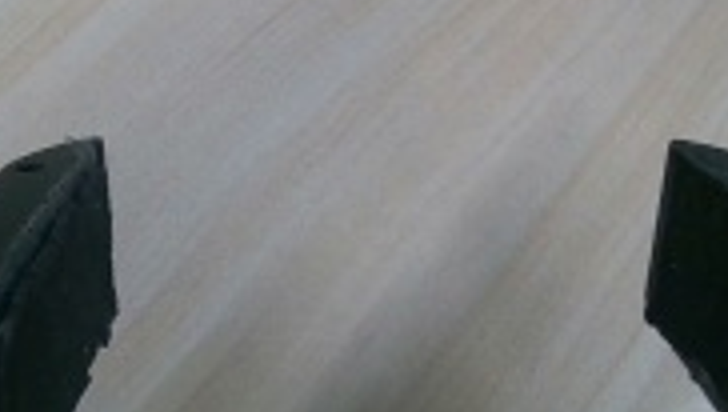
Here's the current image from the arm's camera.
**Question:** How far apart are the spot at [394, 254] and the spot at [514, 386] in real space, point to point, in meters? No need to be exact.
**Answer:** About 0.03 m apart.

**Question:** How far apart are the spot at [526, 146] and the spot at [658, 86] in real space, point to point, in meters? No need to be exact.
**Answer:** About 0.03 m apart.

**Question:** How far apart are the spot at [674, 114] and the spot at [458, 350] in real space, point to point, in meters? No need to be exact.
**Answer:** About 0.06 m apart.

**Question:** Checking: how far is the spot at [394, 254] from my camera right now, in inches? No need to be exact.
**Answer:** Estimated at 6 in.

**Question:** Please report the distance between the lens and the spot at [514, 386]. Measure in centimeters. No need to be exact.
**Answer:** The spot at [514, 386] sits about 14 cm away.

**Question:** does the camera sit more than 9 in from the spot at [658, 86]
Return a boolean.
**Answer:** false

